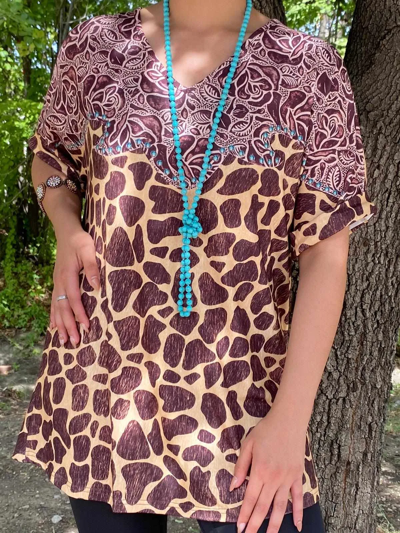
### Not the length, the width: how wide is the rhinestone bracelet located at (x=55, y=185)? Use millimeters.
58 millimeters

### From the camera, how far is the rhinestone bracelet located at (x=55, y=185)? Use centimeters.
125.6 centimeters

